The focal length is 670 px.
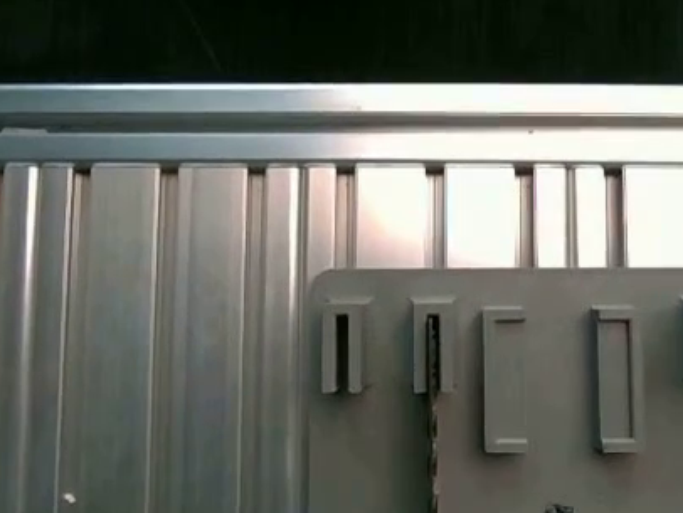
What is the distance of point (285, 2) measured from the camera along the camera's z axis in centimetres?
112.5

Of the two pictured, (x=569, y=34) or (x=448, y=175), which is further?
(x=569, y=34)

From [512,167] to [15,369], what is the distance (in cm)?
23.6

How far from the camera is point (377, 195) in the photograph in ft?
0.97

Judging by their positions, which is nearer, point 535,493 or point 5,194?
point 535,493

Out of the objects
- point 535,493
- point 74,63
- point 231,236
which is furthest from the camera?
point 74,63

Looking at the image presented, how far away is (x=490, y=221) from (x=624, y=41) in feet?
3.04

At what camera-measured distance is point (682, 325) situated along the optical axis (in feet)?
0.89

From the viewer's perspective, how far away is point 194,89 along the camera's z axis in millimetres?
306

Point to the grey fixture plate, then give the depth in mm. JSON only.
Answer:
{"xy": [655, 488], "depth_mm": 269}

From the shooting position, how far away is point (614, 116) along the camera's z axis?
28.6 cm

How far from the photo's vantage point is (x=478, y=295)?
0.923ft

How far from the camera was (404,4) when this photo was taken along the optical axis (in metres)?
1.10

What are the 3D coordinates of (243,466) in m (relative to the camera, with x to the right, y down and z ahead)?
(-0.042, 0.091, 0.296)

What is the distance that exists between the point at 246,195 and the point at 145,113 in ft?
0.19

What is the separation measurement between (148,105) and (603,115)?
203 millimetres

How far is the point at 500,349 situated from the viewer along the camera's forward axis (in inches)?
10.73

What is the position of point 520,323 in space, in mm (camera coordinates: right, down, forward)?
(75, 28, 272)
